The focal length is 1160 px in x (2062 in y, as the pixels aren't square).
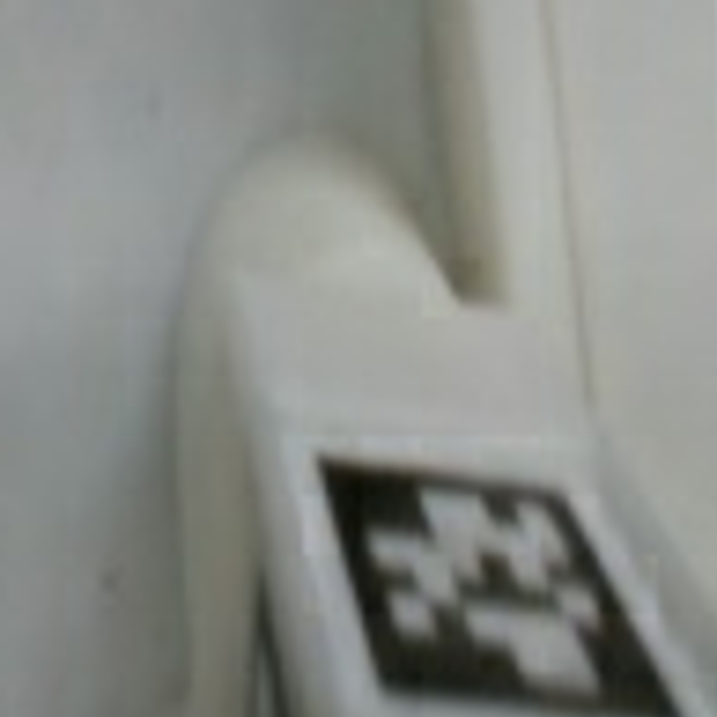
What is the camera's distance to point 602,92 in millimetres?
115

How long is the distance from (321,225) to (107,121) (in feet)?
0.083

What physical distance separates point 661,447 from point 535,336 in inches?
0.62

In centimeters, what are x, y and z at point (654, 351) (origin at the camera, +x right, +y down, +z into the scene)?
(3.0, 0.0, 12.1)

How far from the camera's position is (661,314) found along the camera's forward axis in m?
0.121

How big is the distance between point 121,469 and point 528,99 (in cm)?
5.4

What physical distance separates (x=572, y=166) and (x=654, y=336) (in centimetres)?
1.4

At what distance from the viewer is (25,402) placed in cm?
13.3

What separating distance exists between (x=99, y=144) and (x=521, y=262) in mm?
48

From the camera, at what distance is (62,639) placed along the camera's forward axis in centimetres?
13.9

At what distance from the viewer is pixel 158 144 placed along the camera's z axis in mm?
131

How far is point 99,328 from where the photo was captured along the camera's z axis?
133 mm

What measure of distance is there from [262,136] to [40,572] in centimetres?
3.9

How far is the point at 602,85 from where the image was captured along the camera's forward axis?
0.115 m

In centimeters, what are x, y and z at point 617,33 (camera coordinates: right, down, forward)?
(2.5, -1.8, 11.4)

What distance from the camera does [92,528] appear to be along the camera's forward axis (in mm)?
137

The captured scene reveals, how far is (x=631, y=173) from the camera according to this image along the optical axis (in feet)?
0.384

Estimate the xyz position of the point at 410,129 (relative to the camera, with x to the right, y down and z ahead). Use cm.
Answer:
(0.6, -1.5, 13.6)
